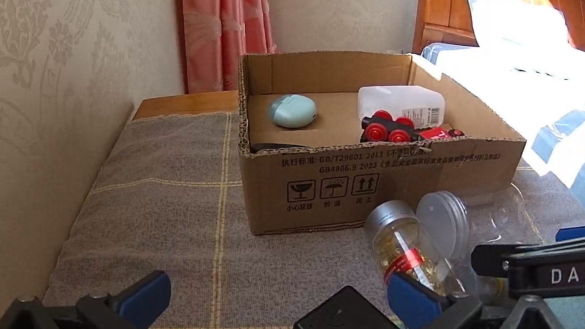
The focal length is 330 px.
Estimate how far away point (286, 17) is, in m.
1.270
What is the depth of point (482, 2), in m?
1.046
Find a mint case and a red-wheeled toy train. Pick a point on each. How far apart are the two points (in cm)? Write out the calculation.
Mint case: at (292, 110), depth ≈ 35.3 cm
Red-wheeled toy train: at (390, 129), depth ≈ 27.7 cm
Offset in the image plane ≈ 9.0 cm
Depth offset = 35.3 - 27.7 = 7.6 cm
Distance = √(offset in the image plane² + depth offset²) = √(9.0² + 7.6²) = 11.8 cm
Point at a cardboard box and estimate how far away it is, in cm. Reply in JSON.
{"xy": [372, 180], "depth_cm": 24.0}
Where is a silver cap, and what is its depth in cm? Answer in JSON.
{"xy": [390, 215], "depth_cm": 22.5}
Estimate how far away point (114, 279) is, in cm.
22.5
